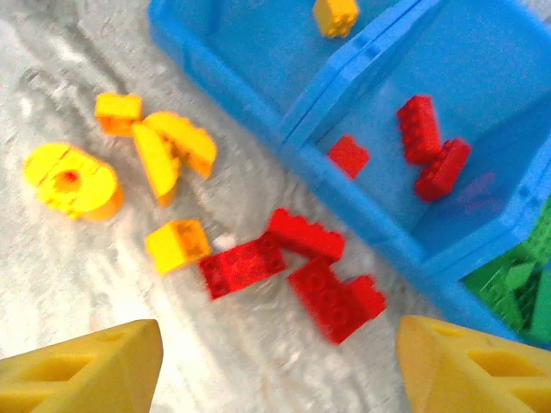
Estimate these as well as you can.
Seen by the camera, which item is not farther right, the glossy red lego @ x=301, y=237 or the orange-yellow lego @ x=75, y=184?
the orange-yellow lego

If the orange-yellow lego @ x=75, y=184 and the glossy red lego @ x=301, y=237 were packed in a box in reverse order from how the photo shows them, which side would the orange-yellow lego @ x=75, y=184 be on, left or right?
right

